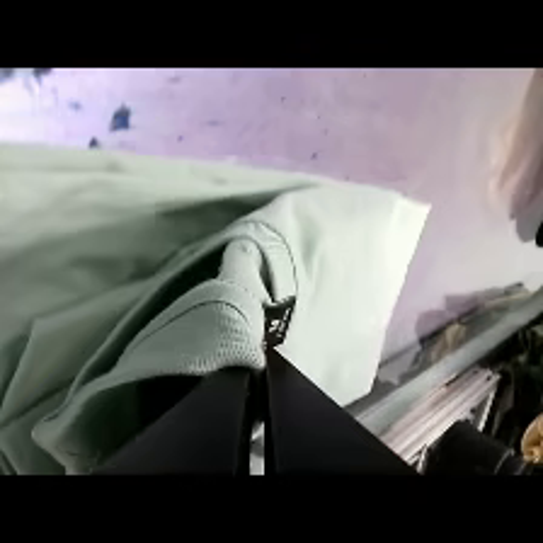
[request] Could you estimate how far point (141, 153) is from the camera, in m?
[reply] Approximately 0.256m.
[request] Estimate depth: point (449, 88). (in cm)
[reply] I'd say 43.2cm.
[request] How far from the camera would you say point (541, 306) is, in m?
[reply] The depth is 0.859m.
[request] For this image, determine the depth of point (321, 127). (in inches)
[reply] I'd say 13.4in.
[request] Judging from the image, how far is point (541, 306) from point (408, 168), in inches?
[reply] Best guess: 21.2in.
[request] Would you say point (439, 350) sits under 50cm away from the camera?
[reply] No
